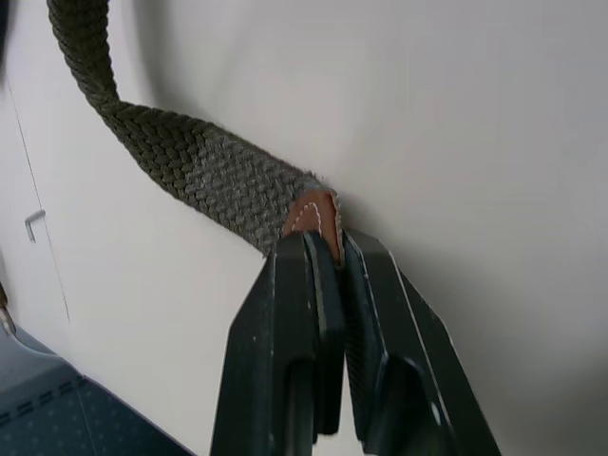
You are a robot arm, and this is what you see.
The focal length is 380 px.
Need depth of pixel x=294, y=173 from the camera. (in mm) Around 116 mm.
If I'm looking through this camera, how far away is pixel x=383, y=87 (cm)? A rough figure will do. Its depth is about 9 cm.
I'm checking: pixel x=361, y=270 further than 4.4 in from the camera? no
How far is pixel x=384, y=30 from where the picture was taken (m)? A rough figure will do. Pixel x=384, y=30 sits about 0.09 m away.
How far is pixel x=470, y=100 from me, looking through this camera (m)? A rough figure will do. Roughly 0.08 m.
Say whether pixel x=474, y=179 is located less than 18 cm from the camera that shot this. yes
